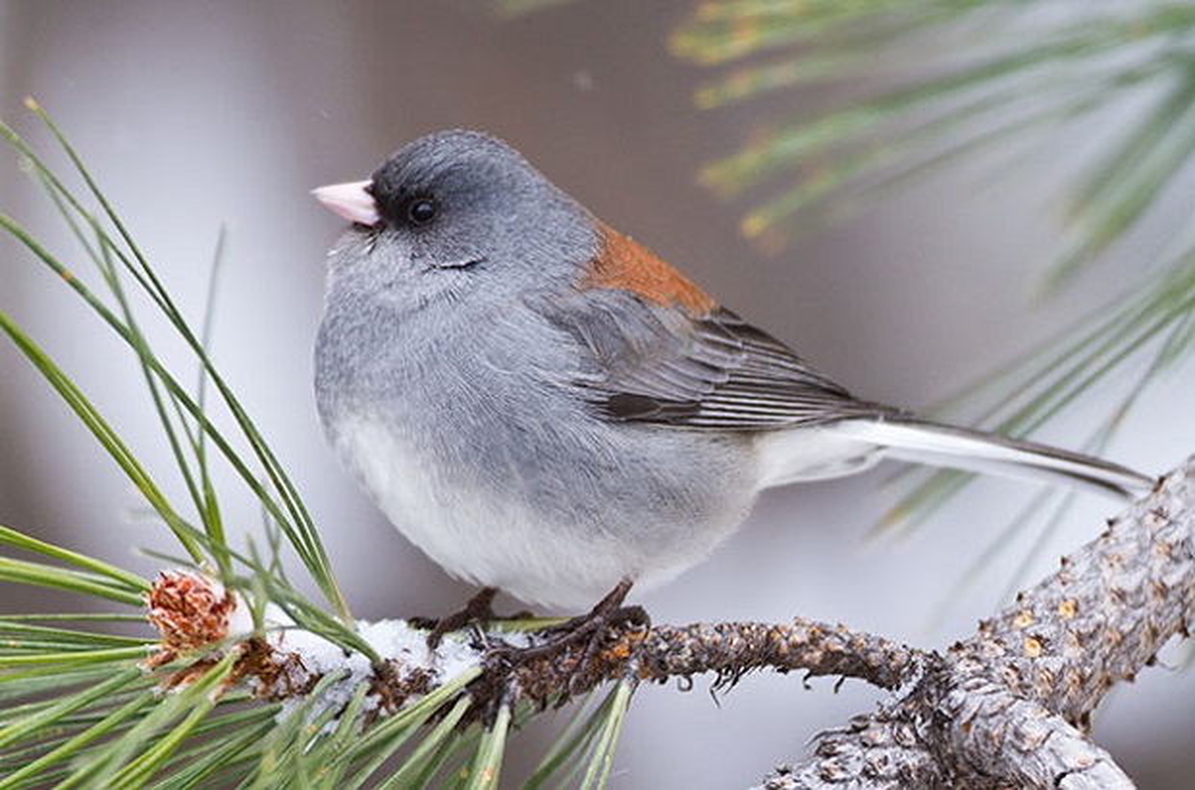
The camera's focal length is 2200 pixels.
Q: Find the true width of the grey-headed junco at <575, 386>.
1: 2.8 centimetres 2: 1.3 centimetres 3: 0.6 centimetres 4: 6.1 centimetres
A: 4
